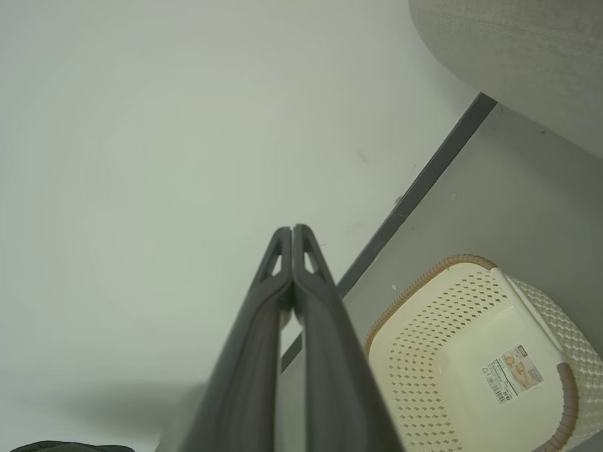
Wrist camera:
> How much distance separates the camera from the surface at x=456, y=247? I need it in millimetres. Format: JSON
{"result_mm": 579}
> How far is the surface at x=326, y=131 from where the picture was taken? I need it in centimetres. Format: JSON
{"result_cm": 58}
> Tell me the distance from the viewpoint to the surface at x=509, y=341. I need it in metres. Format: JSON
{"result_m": 0.46}
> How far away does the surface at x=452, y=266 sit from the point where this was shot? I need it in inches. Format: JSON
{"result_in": 17}
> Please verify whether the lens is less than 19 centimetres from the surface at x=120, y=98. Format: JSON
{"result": false}
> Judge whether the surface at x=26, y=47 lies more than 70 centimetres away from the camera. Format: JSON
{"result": false}
